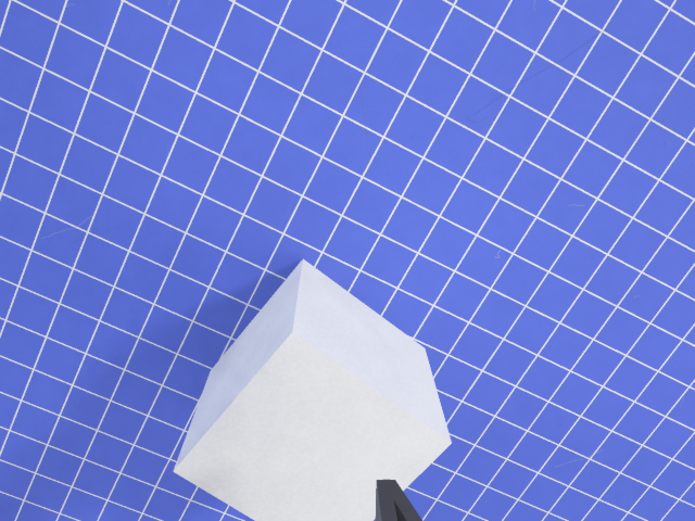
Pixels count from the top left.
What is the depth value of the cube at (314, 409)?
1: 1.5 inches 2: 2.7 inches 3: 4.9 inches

3

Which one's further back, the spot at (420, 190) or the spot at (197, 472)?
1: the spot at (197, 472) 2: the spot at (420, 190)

2

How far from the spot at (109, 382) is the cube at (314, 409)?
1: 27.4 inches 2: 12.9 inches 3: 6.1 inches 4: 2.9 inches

4

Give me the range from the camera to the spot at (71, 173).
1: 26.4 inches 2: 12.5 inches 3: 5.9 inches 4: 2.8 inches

3

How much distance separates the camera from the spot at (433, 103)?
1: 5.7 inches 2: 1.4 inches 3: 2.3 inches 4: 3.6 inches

1

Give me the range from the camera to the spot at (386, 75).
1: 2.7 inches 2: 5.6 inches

2

